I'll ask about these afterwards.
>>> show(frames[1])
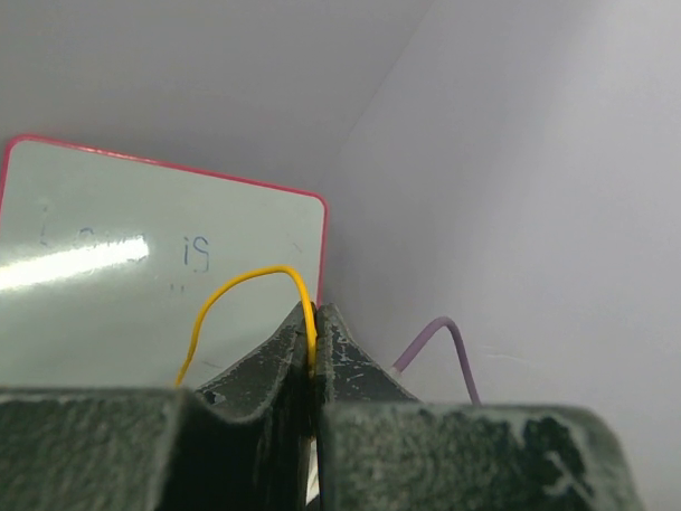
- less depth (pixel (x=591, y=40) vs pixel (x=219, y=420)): pixel (x=219, y=420)
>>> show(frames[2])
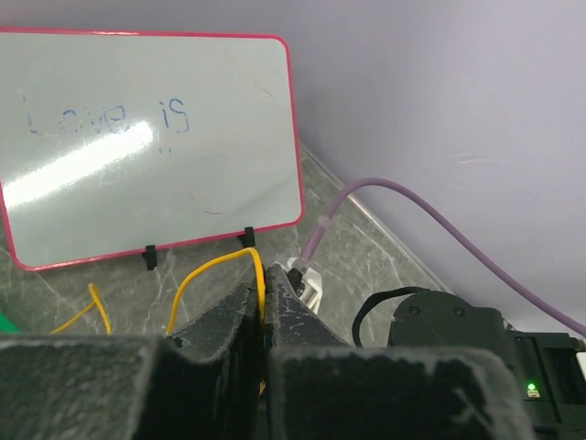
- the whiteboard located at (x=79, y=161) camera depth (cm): 51
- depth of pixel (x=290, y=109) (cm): 63
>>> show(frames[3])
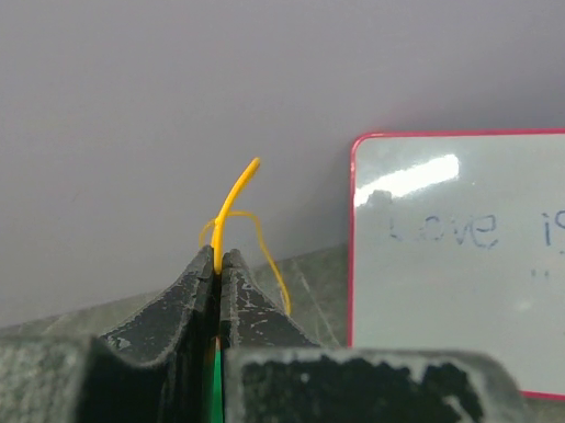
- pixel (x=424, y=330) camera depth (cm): 58
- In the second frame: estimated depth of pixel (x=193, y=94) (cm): 57
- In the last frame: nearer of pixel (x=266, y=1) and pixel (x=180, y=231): pixel (x=266, y=1)
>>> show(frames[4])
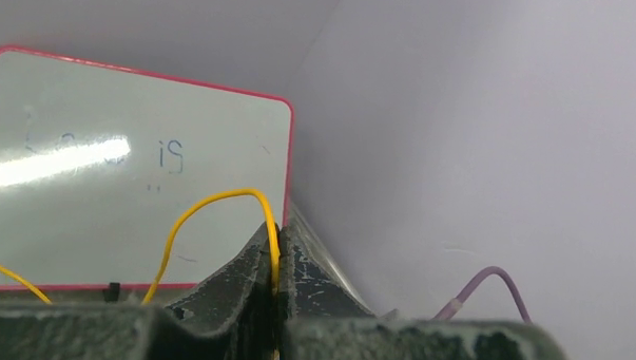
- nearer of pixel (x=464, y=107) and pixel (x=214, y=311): pixel (x=214, y=311)
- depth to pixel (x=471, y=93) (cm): 70
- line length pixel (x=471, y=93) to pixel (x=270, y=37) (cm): 36
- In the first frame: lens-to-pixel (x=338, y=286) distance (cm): 96
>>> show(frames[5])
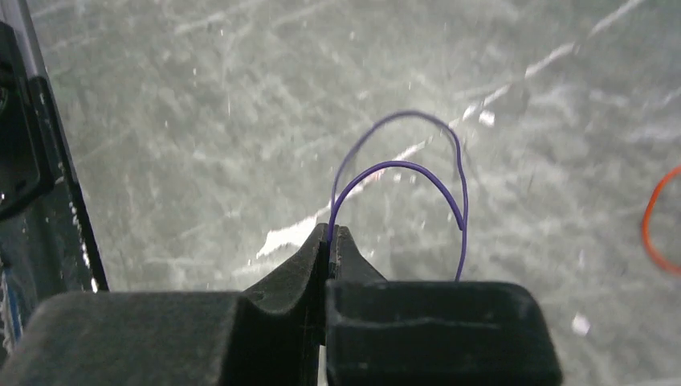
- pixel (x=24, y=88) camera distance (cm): 29
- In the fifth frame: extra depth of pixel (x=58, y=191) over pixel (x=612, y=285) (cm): 10
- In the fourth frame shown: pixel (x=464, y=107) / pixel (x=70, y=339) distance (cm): 73
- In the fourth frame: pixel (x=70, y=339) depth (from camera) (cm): 3
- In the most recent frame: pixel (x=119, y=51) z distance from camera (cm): 29
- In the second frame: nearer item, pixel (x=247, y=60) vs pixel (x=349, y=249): pixel (x=247, y=60)
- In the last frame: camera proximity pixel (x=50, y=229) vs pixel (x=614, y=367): pixel (x=614, y=367)
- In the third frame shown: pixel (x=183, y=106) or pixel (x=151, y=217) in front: pixel (x=183, y=106)
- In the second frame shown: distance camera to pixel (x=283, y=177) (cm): 64
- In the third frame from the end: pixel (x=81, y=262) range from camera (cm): 62
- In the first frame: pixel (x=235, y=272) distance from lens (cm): 67
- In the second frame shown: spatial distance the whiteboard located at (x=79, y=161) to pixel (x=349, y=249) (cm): 46
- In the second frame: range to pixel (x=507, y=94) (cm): 58
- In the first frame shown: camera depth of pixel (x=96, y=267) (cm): 58
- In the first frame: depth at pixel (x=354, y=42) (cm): 74
